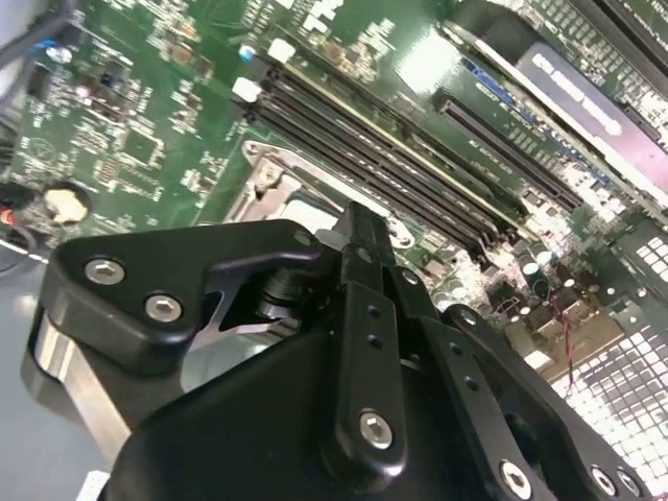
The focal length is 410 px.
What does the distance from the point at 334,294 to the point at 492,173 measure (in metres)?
0.139

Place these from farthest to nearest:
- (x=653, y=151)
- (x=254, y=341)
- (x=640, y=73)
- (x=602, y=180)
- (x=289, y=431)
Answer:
(x=254, y=341) → (x=602, y=180) → (x=640, y=73) → (x=653, y=151) → (x=289, y=431)

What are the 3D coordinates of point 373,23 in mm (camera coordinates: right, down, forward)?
(17, -92, 167)

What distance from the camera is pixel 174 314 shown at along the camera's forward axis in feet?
0.231

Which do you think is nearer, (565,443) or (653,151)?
(565,443)

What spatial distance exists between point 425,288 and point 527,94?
2.46 inches

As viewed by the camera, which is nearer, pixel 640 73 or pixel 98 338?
pixel 98 338

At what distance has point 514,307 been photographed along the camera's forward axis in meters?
0.249

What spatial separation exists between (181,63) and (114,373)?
0.499 ft

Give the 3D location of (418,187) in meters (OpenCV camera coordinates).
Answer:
(0.043, -0.030, 0.206)

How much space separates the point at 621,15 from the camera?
0.161 metres

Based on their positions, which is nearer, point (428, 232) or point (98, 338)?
point (98, 338)

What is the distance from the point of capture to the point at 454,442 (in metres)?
0.072

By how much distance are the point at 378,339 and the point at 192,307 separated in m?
0.037

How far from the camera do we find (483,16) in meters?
0.112

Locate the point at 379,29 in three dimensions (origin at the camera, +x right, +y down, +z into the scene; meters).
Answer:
(0.019, -0.090, 0.169)

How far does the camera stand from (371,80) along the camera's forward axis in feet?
0.593

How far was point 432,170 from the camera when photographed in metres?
0.202

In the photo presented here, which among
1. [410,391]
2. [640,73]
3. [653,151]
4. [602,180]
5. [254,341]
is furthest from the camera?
[254,341]

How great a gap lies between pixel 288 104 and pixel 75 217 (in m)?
0.131

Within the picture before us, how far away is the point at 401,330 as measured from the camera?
0.345ft

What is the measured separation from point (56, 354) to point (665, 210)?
0.187 metres

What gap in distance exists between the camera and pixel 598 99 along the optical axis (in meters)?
0.115
